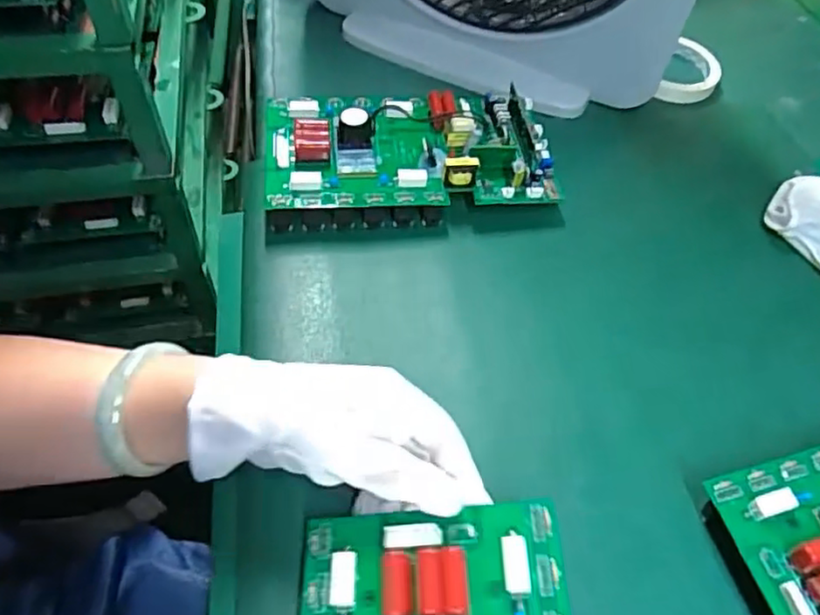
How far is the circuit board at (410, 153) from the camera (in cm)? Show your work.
Edges: (264, 168), (551, 151)
Physical size ≈ 23.5 cm
Size in the image = √((551 − 264)² + (168 − 151)²) = 288 px
Focal length ≈ 640 px
Depth = focal length × physical size / size in the image = 640 × 23.5 / 288 = 52.2 cm
